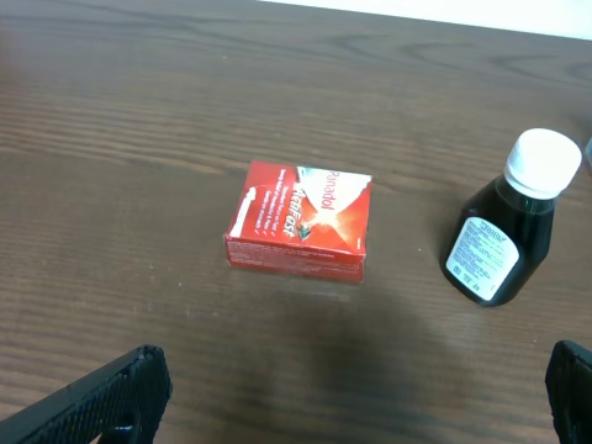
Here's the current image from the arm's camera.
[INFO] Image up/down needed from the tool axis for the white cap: up
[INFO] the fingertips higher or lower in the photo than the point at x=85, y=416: higher
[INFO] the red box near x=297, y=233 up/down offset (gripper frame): down 1.6 inches
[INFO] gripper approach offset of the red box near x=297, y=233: 5.7 inches
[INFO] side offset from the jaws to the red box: left 1.2 inches
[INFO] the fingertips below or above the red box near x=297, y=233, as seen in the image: below
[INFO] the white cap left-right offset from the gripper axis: right 3.6 inches
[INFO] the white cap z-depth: 7.2 inches
